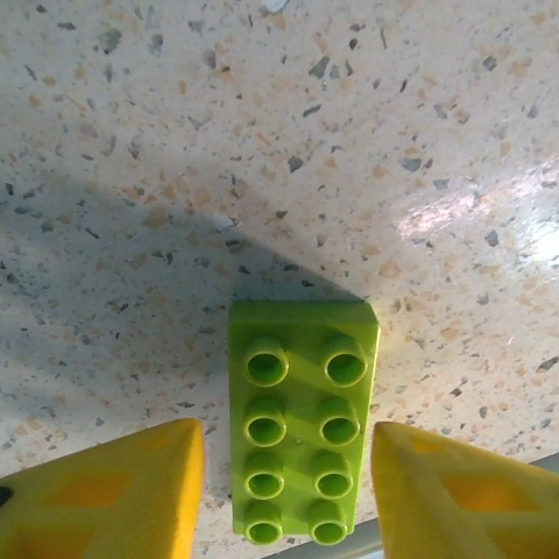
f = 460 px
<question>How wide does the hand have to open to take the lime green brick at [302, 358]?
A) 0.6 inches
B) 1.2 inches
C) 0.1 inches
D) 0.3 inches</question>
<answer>B) 1.2 inches</answer>
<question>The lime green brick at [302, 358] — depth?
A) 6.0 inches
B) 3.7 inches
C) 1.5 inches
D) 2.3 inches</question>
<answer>B) 3.7 inches</answer>
